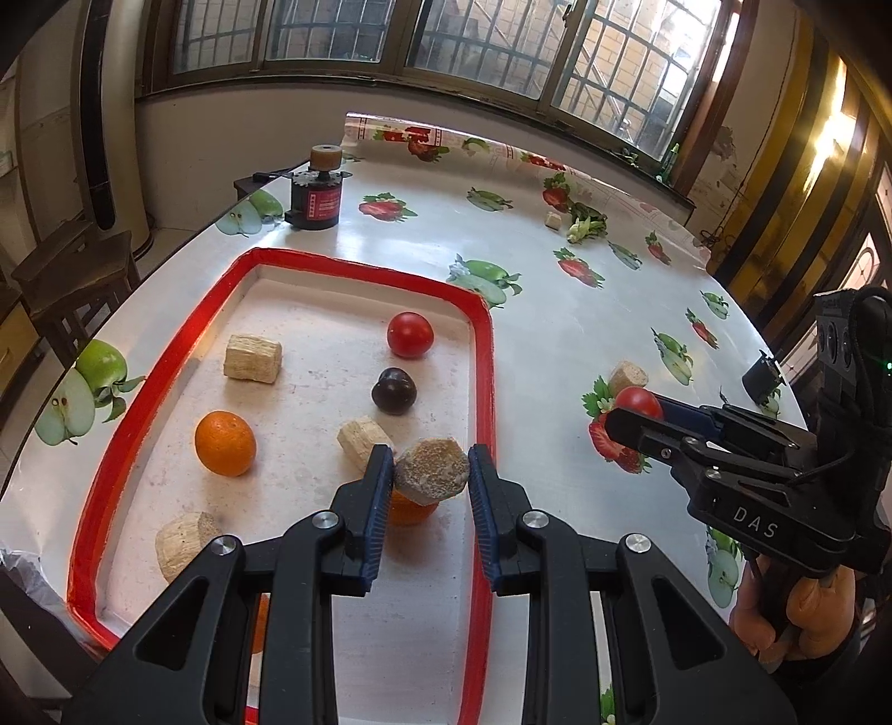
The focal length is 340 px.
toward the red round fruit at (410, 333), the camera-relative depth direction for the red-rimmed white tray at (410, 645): farther
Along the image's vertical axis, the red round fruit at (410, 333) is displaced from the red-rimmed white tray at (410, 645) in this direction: up.
